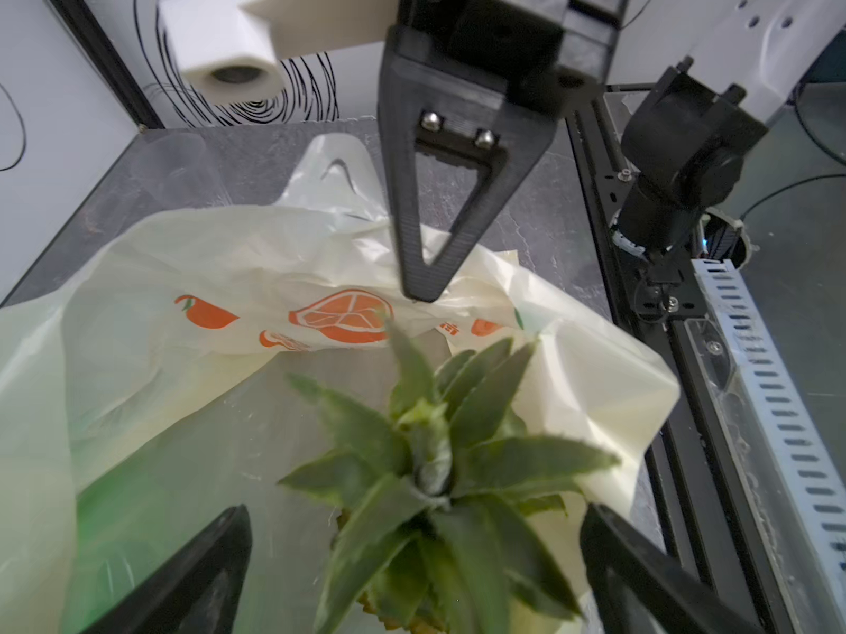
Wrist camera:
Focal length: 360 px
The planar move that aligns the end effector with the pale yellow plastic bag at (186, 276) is 0.11 m to the left and 0.03 m up.
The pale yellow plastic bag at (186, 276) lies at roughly 0.17 m from the camera.
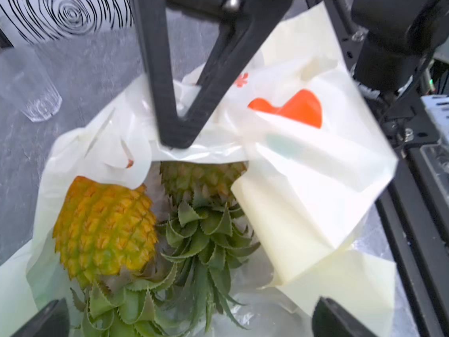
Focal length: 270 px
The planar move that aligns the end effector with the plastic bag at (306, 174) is 0.06 m to the right and 0.02 m up.
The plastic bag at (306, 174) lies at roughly 0.14 m from the camera.
